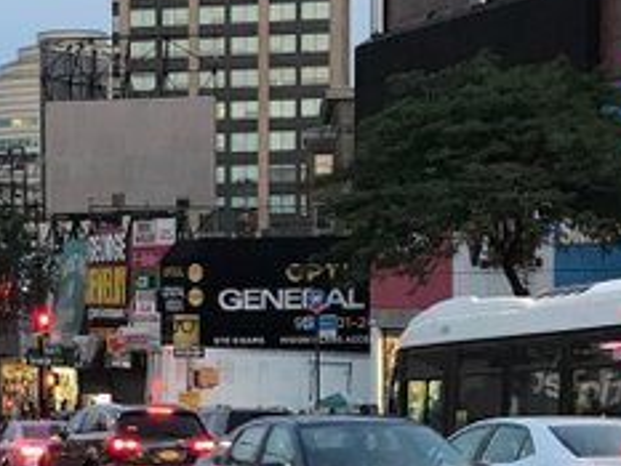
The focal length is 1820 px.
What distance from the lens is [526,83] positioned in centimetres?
3264

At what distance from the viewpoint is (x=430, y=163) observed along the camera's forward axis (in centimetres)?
3259

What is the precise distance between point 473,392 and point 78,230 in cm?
5248

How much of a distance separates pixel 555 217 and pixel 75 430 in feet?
30.2

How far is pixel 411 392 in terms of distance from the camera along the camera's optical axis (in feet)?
87.9

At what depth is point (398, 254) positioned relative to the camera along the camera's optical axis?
33216 millimetres

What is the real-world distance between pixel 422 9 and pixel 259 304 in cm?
1600

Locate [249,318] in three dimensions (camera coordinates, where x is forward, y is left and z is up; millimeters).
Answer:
(65073, 2198, -3059)

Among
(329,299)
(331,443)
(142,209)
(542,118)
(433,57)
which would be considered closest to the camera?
(331,443)

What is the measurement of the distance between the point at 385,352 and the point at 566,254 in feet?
36.3

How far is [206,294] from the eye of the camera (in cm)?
6462

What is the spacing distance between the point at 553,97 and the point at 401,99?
424 cm

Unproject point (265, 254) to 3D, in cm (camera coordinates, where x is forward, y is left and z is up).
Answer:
(6532, 163, -77)

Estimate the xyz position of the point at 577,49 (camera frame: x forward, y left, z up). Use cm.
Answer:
(4402, -632, 437)

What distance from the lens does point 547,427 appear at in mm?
17693

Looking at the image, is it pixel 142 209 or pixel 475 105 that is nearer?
pixel 475 105

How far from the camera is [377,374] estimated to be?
183 feet

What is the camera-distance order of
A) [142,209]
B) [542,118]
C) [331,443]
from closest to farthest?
[331,443], [542,118], [142,209]

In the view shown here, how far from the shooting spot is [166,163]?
246 feet

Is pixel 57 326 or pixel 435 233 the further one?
pixel 57 326

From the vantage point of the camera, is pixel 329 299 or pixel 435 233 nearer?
pixel 435 233

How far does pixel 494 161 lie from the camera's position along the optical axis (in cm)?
3231

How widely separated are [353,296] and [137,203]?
14.6 meters
